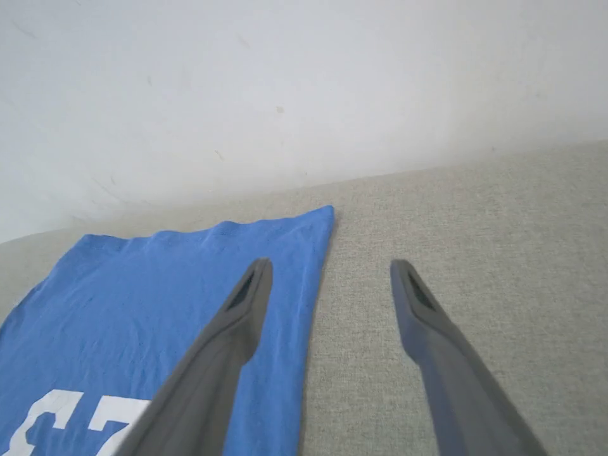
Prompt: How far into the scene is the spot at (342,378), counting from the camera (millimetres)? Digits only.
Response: 196

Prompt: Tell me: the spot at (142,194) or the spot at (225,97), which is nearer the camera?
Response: spot at (225,97)

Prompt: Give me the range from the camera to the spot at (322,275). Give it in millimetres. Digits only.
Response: 259

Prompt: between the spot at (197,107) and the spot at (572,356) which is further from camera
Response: spot at (197,107)

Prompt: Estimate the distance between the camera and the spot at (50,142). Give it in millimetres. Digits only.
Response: 535

